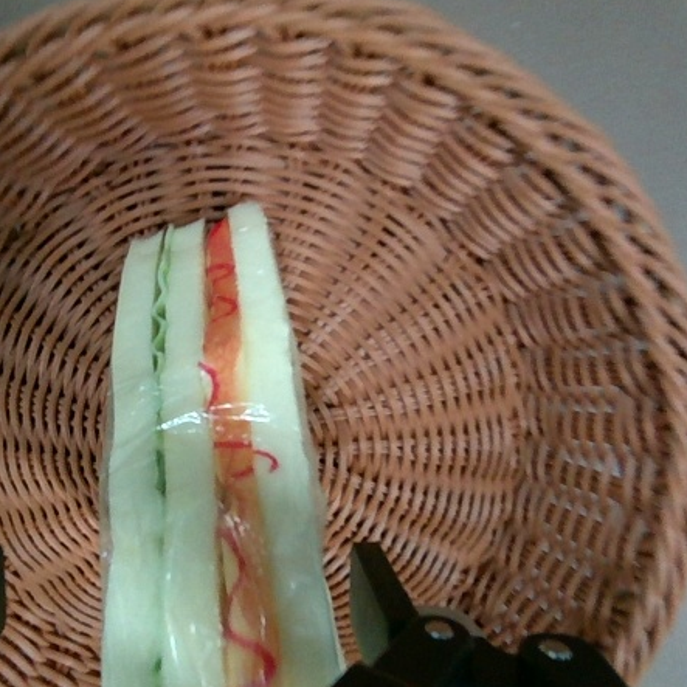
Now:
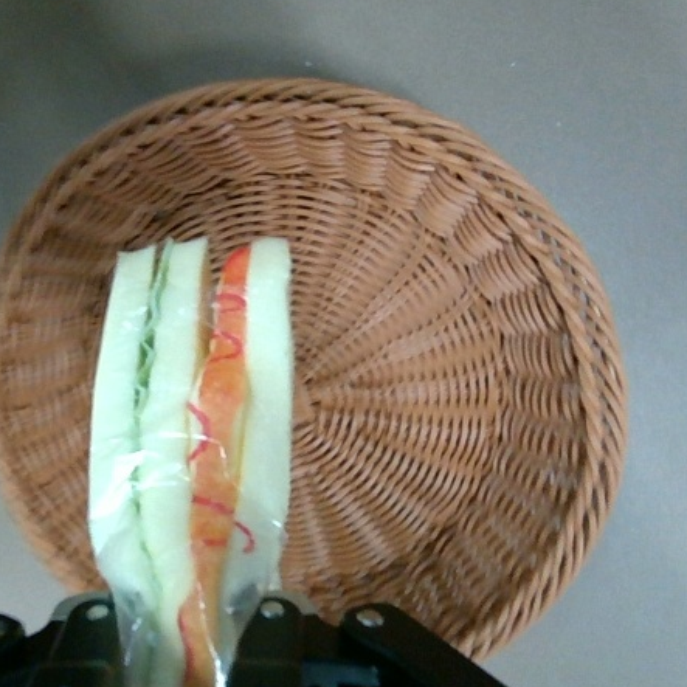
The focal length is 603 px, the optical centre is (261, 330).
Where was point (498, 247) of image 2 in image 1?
[491, 176]
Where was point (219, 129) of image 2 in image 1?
[80, 75]
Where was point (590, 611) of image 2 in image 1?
[672, 628]
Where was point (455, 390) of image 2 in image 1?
[462, 382]
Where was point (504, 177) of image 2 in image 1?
[488, 67]
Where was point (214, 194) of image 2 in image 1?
[92, 186]
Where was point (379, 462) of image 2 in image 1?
[384, 502]
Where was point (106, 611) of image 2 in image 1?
on the gripper
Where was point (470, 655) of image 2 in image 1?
out of view
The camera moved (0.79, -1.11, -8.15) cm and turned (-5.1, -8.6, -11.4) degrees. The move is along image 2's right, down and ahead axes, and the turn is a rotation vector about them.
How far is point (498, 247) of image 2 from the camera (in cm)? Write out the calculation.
In image 1: (491, 176)
Lens distortion: small
With the camera's turn undone = (491, 176) rotated by (5.1, 8.6, 11.4) degrees = (644, 167)
Shift in x = 644 - 498 = 146 px
Pixels from centre = 644 - 261 = 383 px
Depth = (focal length * move right - pixels from centre * move ahead) / shift = (603 * 0.79 - 383 * (-8.15)) / 146 = (476.37 - (-3121.45)) / 146 = 3597.82 / 146 = 24.6 cm
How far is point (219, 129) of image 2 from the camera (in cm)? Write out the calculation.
In image 1: (80, 75)
Lens distortion: small
With the camera's turn undone = (80, 75) rotated by (5.1, 8.6, 11.4) degrees = (228, -5)
Shift in y = -5 - 129 = -134 px
Pixels from centre = -5 - 330 = -335 px
Depth = (focal length * move down - pixels from centre * move ahead) / shift = (603 * (-1.11) - (-335) * (-8.15)) / (-134) = (-669.33 - 2730.25) / (-134) = -3399.58 / (-134) = 25.4 cm
